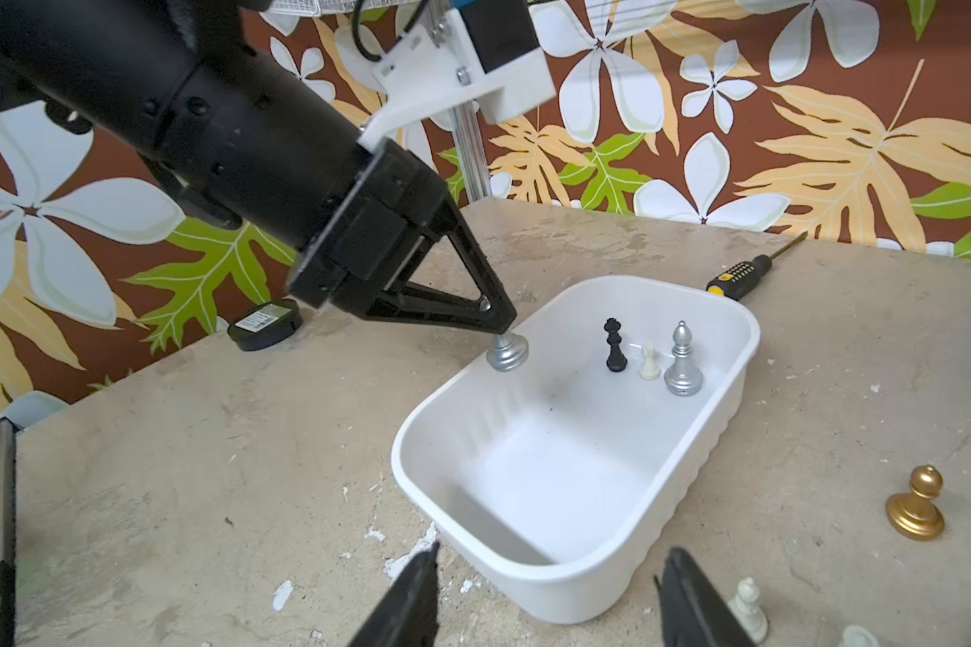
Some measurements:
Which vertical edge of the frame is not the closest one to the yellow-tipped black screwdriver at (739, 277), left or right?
left
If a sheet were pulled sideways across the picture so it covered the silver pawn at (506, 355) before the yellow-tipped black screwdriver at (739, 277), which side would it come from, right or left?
left
